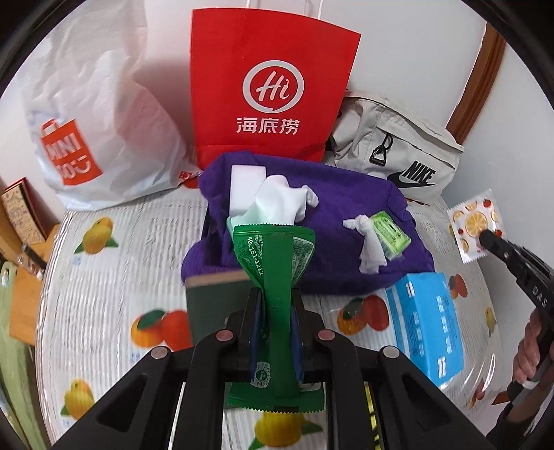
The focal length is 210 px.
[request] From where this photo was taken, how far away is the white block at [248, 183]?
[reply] 283 mm
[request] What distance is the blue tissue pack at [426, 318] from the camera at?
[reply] 195 mm
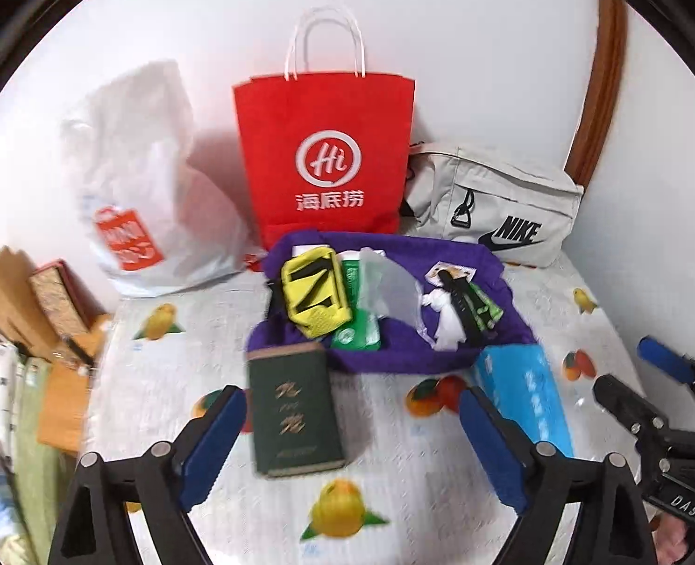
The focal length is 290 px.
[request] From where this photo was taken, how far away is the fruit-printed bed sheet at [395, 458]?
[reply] 252 mm
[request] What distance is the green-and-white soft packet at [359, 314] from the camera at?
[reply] 329 mm
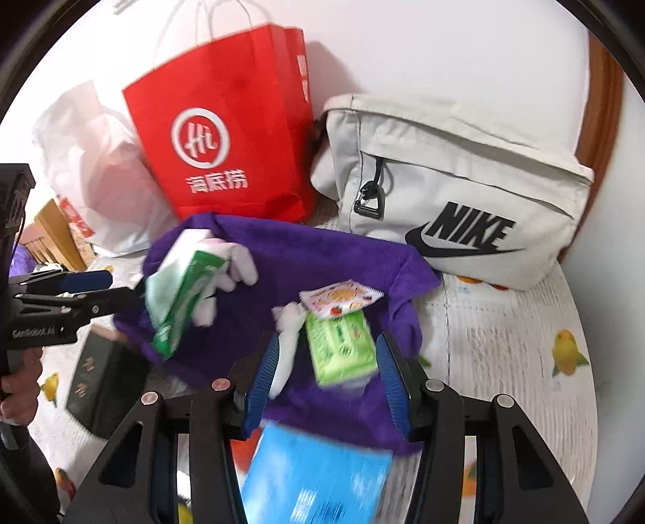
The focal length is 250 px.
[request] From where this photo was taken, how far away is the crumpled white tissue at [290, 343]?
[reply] 209 mm
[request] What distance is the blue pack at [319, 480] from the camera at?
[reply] 113 mm
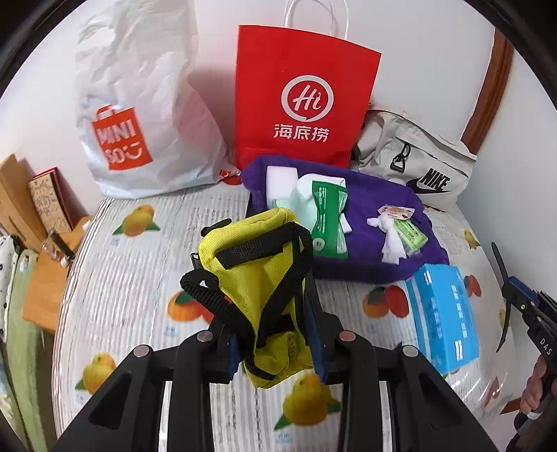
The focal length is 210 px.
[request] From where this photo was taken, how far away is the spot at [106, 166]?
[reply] 238 mm
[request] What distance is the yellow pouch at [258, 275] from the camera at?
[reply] 107 mm
